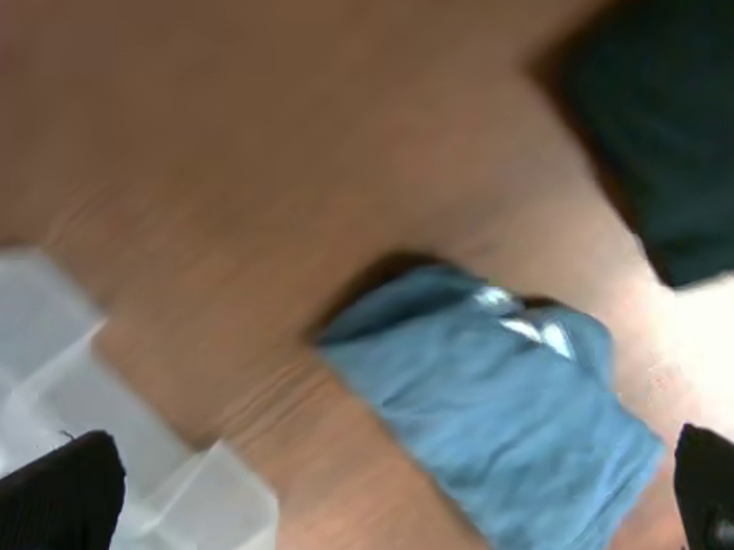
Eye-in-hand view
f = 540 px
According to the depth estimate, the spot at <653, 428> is 14 inches from the camera.
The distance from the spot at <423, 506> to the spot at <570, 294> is 7 inches.
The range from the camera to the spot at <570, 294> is 13 inches.
